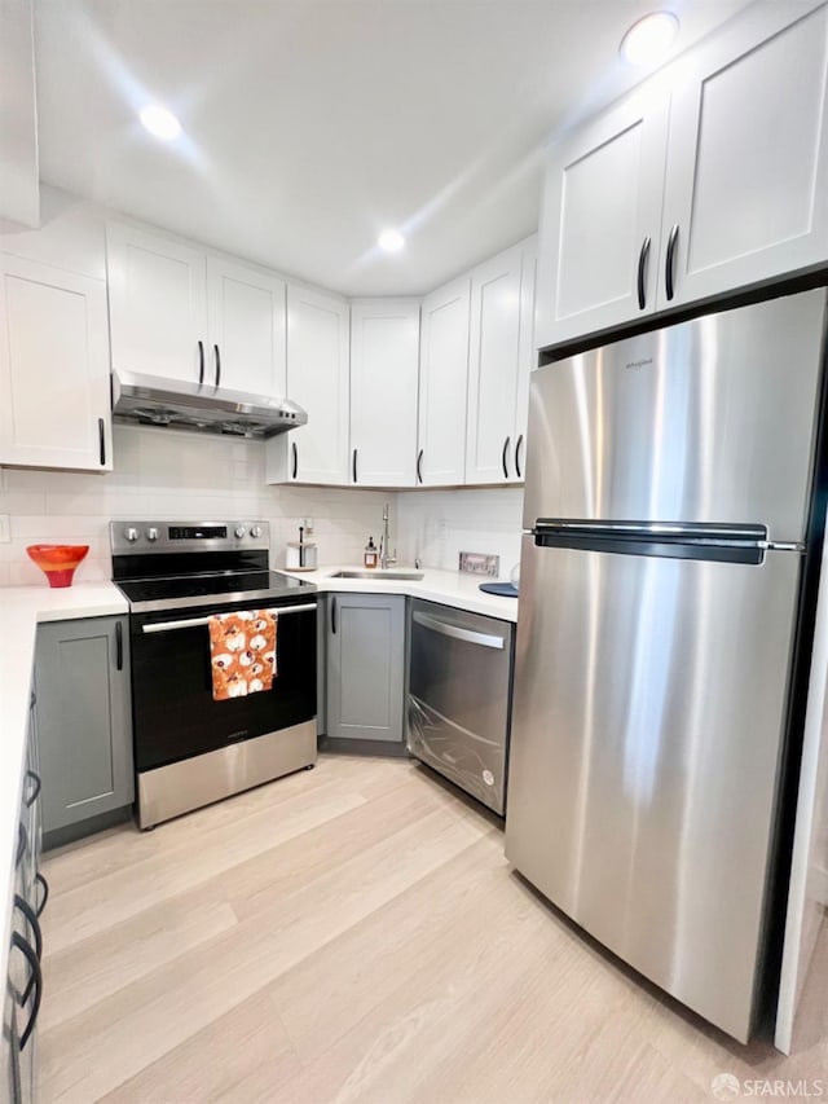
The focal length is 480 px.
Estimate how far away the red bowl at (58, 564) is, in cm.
191.9
